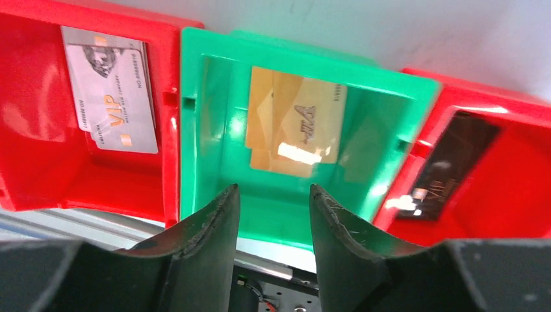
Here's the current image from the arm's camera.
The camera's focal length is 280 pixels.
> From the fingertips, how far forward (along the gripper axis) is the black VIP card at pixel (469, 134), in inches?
Approximately 2.8 inches
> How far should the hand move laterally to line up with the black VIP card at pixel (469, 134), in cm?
Right 15.4 centimetres
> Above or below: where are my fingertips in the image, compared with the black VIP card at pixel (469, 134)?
Below
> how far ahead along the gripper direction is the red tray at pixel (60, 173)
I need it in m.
Approximately 0.052 metres
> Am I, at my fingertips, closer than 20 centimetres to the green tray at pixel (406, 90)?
Yes
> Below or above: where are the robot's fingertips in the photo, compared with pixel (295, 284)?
Above
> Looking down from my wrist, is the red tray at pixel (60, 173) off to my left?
Yes
